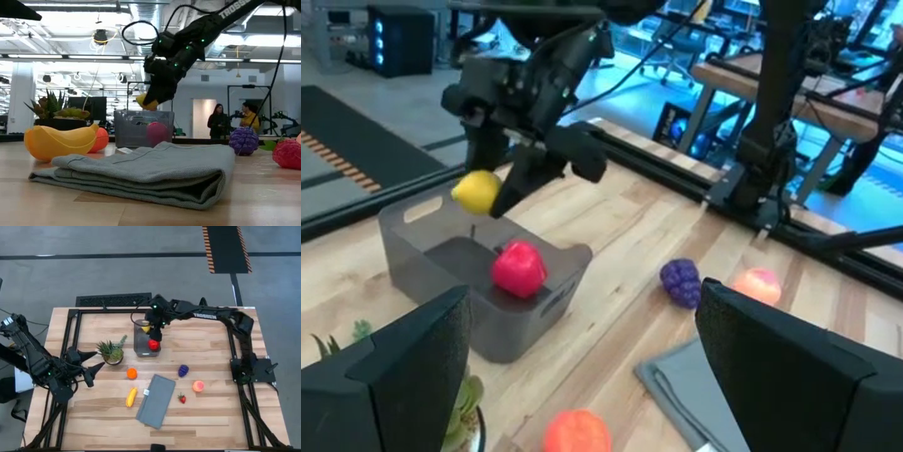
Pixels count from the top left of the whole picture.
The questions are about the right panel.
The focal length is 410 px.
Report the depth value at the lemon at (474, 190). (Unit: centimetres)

38.3cm

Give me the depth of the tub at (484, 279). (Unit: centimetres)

47.8cm

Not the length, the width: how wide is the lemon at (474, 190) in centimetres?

3.8cm

